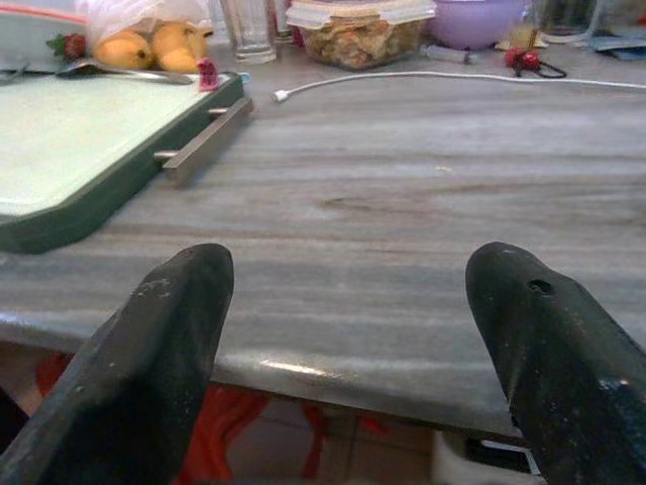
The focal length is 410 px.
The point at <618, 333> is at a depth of 65 mm.
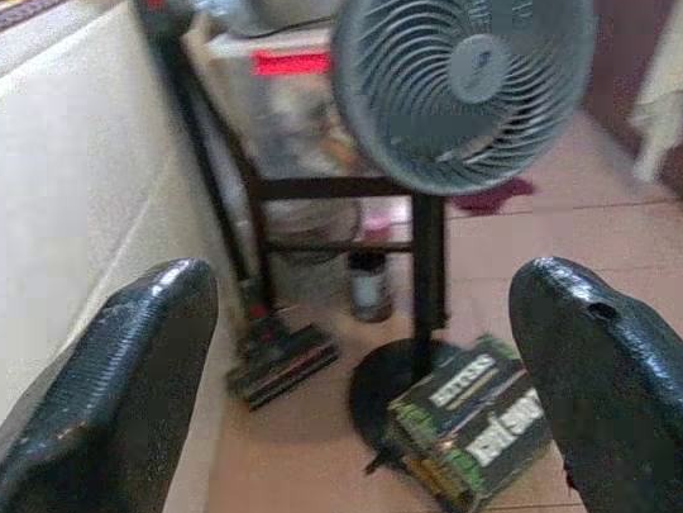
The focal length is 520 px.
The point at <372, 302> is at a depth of 1027 mm.
